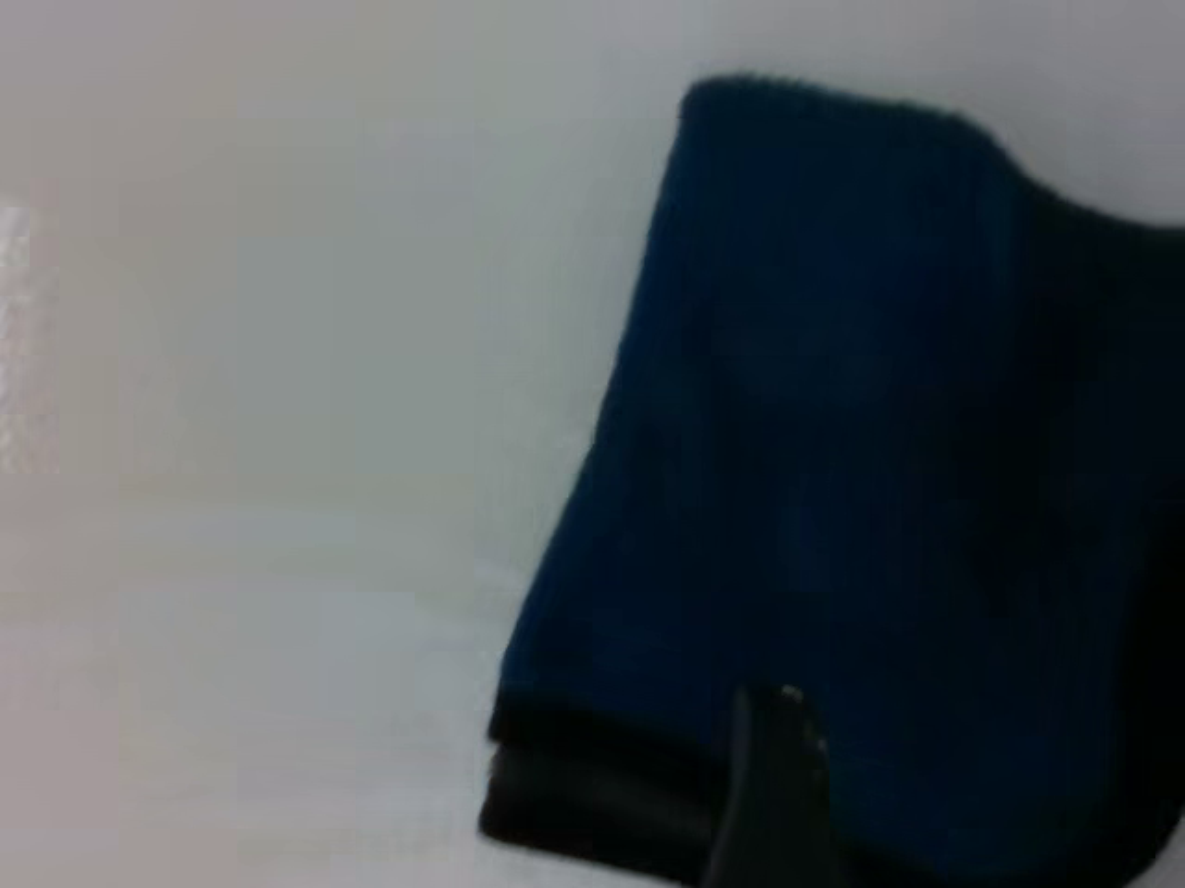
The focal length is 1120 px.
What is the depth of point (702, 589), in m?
0.176
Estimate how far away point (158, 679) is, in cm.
19.3
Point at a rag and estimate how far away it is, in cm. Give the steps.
Pixel: (871, 463)
Edges: (831, 793), (970, 127)
Size in the image = sqrt((970 - 831)^2 + (793 - 127)^2) = 680 px
Physical size ≈ 10.4 cm
Depth = focal length * physical size / size in the image = 1120 * 10.4 / 680 = 17.1 cm
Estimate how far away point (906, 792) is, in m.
0.171
